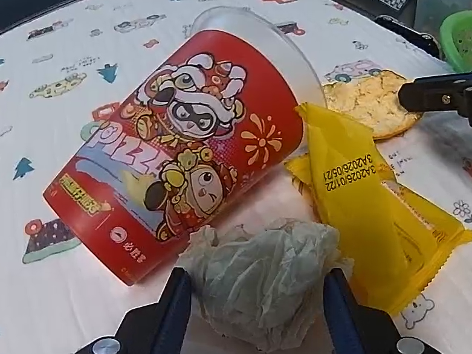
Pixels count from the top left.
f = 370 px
Using column numbers that increase to the right, is the column of the yellow wrapper located at (367, 196) the bigger number compared with the crumpled tissue wad located at (265, 284)?
(A) yes
(B) no
Answer:
A
Suppose the photo is turned upside down. Does the red cup located at (176, 151) end up nearer the top than the crumpled tissue wad located at (265, 284)?
(A) yes
(B) no
Answer:
B
Scanning the image from left to right, is the red cup located at (176, 151) passed before the yellow wrapper located at (367, 196)?
(A) yes
(B) no
Answer:
A
To push the crumpled tissue wad located at (265, 284) toward the red cup located at (176, 151), which side of the crumpled tissue wad located at (265, 284) does my hand go on, left or right, from the camera's view?
(A) right
(B) left
Answer:
A
